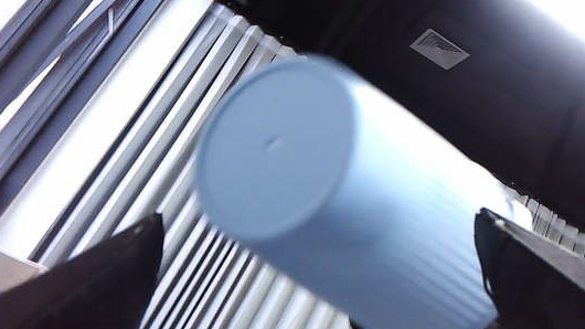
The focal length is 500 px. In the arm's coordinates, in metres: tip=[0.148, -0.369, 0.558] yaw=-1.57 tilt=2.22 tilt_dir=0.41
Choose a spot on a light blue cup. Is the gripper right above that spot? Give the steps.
Light blue cup: at (344, 202)
Spot straight below the gripper: (320, 226)
Error right in the picture: about 0.003 m
Error up in the picture: about 0.008 m
Picture right, in the arm's axes = (cos(yaw), sin(yaw)) = (cos(-1.57), sin(-1.57)) = (0.001, -1.000)
Picture up, in the arm's axes = (-sin(yaw), cos(yaw)) = (1.000, 0.001)
Move = error right * picture right + error up * picture up = 0.003 * (0.001, -1.000) + 0.008 * (1.000, 0.001) = (0.008, -0.003) m
New position = tip + move = (0.148, -0.369) + (0.008, -0.003) = (0.156, -0.372) m
Length of the move = sqrt(0.008^2 + (-0.003)^2) = 0.009 m
Lined up (within 0.02 m)? 0.009 < 0.02, so yes
